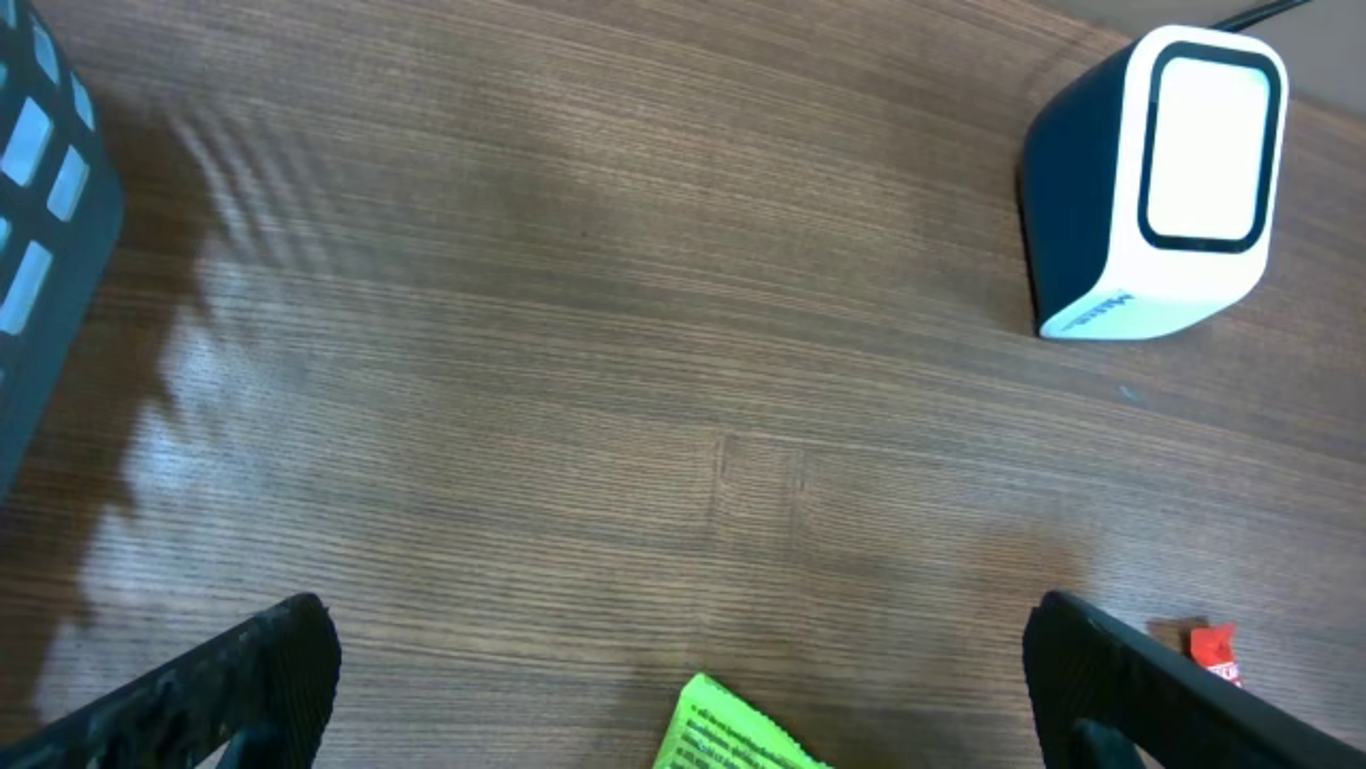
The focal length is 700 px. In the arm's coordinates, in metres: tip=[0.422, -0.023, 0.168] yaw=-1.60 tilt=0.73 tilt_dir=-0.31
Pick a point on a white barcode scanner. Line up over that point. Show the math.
White barcode scanner: pixel (1149, 161)
Going straight down, the gripper lands at: (567, 583)
Gap right in the picture ~ 0.227 m
Gap up in the picture ~ 0.175 m
Picture right, in the arm's axes = (cos(yaw), sin(yaw)) = (cos(-1.60), sin(-1.60)) = (-0.029, -1.000)
Picture up, in the arm's axes = (-sin(yaw), cos(yaw)) = (1.000, -0.029)
Move = gap right * picture right + gap up * picture up = 0.227 * (-0.029, -1.000) + 0.175 * (1.000, -0.029) = (0.168, -0.232) m
Goal = tip + move = (0.422, -0.023) + (0.168, -0.232) = (0.590, -0.255) m
Length of the move = sqrt(0.168**2 + (-0.232)**2) = 0.286 m
Lined up already (within 0.02 m)? 0.286 >= 0.02, so no
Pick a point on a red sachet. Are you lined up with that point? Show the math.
Red sachet: pixel (1211, 639)
Going straight down, the gripper lands at: (567, 583)
Gap right in the picture ~ 0.309 m
Gap up in the picture ~ -0.026 m
Picture right, in the arm's axes = (cos(yaw), sin(yaw)) = (cos(-1.60), sin(-1.60)) = (-0.029, -1.000)
Picture up, in the arm's axes = (-sin(yaw), cos(yaw)) = (1.000, -0.029)
Move = gap right * picture right + gap up * picture up = 0.309 * (-0.029, -1.000) + (-0.026) * (1.000, -0.029) = (-0.035, -0.308) m
Goal = tip + move = (0.422, -0.023) + (-0.035, -0.308) = (0.387, -0.331) m
Length of the move = sqrt((-0.035)**2 + (-0.308)**2) = 0.310 m
Lined up (within 0.02 m)? 0.310 >= 0.02, so no
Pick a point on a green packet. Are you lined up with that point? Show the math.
Green packet: pixel (722, 735)
Going straight down, the gripper lands at: (567, 583)
Gap right in the picture ~ 0.060 m
Gap up in the picture ~ -0.055 m
Picture right, in the arm's axes = (cos(yaw), sin(yaw)) = (cos(-1.60), sin(-1.60)) = (-0.029, -1.000)
Picture up, in the arm's axes = (-sin(yaw), cos(yaw)) = (1.000, -0.029)
Move = gap right * picture right + gap up * picture up = 0.060 * (-0.029, -1.000) + (-0.055) * (1.000, -0.029) = (-0.057, -0.058) m
Goal = tip + move = (0.422, -0.023) + (-0.057, -0.058) = (0.365, -0.081) m
Length of the move = sqrt((-0.057)**2 + (-0.058)**2) = 0.081 m
Lined up (within 0.02 m)? 0.081 >= 0.02, so no
